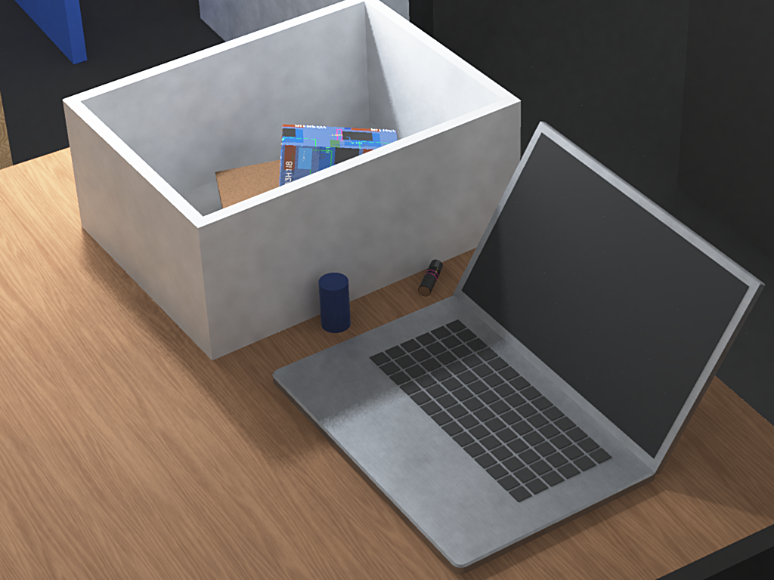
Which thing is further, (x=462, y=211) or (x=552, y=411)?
(x=462, y=211)

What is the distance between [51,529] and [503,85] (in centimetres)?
251.4

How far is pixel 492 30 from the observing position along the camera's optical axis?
4.437 metres

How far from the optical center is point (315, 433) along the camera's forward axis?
1.989 metres

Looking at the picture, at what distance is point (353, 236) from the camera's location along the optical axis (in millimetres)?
2114

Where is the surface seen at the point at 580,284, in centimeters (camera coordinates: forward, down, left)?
(201.3, -0.6, -19.5)

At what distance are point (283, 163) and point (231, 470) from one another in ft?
1.268

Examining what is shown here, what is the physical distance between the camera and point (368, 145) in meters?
2.180

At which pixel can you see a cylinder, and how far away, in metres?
[334,302], 2.092 metres

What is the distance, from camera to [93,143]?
2.153 metres

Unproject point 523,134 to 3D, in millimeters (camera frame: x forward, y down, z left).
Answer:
(4096, -320, -280)

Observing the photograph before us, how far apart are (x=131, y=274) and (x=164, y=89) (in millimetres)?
214

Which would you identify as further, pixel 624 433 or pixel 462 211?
pixel 462 211

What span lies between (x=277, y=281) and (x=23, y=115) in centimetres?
225.3

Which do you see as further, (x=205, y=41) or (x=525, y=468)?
(x=205, y=41)

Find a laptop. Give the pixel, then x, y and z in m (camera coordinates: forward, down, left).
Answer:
[534, 363], at (2.044, 0.075, -0.151)

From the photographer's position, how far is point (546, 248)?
2053mm

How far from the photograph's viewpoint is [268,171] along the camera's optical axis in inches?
89.36

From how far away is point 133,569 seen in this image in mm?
1846
